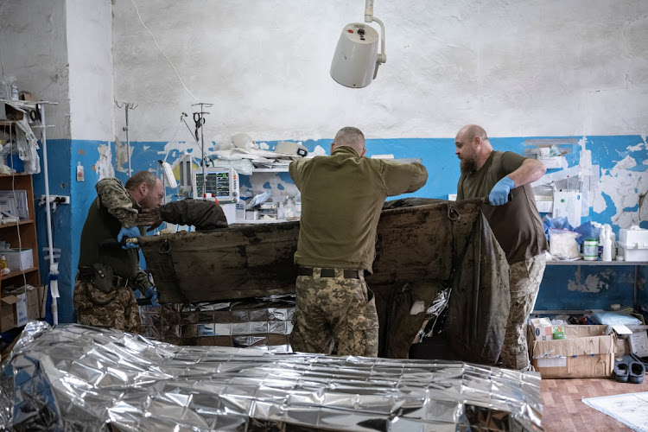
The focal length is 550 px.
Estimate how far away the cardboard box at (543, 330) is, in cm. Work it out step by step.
Endpoints: (541, 317), (541, 340)
True size ≈ 17.3 cm
Size in pixels = 340 - 317 = 23 px
Distance = focal length · true size / size in pixels = 550 · 17.3 / 23 = 413.7 cm
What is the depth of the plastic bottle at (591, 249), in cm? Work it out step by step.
Endpoints: (590, 238), (590, 260)
True size ≈ 18.1 cm
Size in pixels = 260 - 238 = 22 px
Distance = focal length · true size / size in pixels = 550 · 18.1 / 22 = 452.5 cm
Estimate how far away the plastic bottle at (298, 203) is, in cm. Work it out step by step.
Endpoints: (299, 192), (299, 217)
True size ≈ 22.6 cm
Size in pixels = 217 - 192 = 25 px
Distance = focal length · true size / size in pixels = 550 · 22.6 / 25 = 497.2 cm
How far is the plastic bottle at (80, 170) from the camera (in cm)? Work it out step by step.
Endpoints: (79, 161), (79, 181)
True size ≈ 17.2 cm
Size in pixels = 181 - 161 = 20 px
Distance = focal length · true size / size in pixels = 550 · 17.2 / 20 = 473.0 cm
